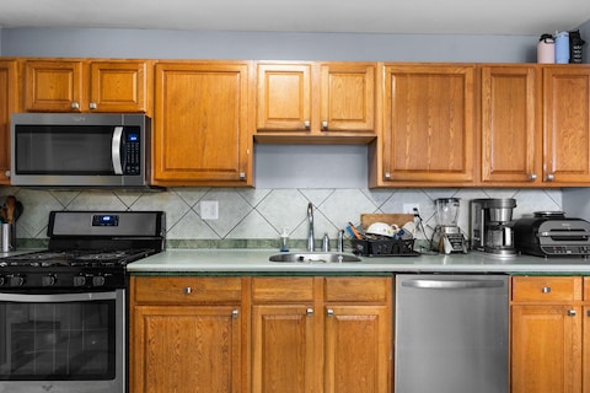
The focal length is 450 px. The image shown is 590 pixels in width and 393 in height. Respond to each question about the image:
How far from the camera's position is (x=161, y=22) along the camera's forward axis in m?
2.97

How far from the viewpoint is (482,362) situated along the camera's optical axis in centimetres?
238

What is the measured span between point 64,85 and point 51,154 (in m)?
0.43

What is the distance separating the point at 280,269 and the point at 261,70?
1.22 meters

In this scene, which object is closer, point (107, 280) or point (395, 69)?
point (107, 280)

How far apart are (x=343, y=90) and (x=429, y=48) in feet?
2.66

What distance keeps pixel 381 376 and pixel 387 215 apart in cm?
109

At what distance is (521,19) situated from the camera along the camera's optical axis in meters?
2.88

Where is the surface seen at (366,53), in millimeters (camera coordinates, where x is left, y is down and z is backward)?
(-496, -987, -3106)

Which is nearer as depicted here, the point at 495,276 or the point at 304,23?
the point at 495,276

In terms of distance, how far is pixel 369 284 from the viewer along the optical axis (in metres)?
2.42

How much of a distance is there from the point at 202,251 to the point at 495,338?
184 cm

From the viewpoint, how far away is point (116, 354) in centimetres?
235

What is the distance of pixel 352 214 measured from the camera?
10.1ft

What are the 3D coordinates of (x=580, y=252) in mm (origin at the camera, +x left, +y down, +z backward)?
(-1688, 331, -2637)

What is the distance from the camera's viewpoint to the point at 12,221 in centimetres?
294

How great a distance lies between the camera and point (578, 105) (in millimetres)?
2787

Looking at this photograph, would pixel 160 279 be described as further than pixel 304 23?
No

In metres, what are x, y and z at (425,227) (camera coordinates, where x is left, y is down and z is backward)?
(-0.91, 0.22, -3.10)

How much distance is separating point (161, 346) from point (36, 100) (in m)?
1.67

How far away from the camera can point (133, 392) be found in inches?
93.9
